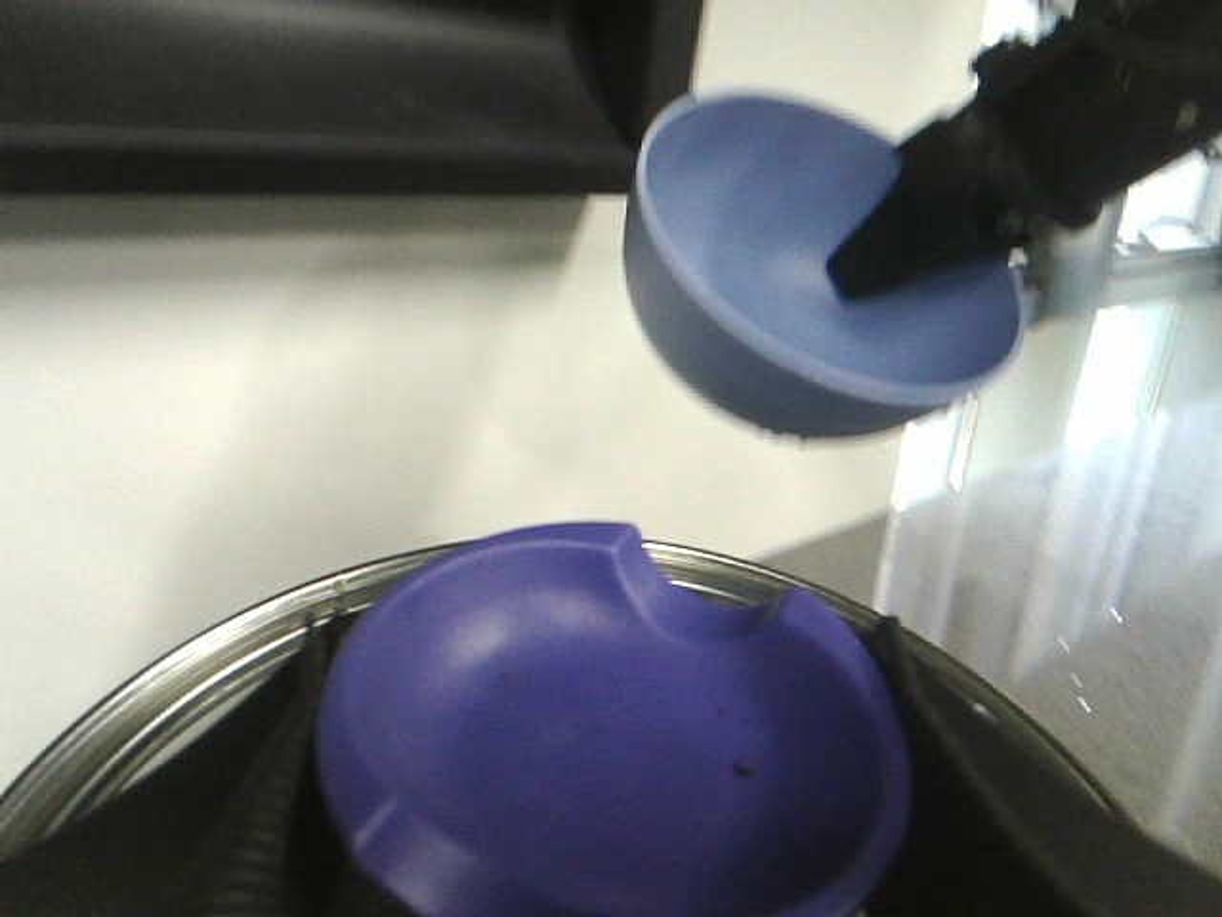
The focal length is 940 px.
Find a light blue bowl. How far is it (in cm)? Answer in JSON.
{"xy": [753, 186], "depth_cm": 36.4}
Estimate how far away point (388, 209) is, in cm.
46.2
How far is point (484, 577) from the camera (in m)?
0.102
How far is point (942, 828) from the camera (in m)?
0.084
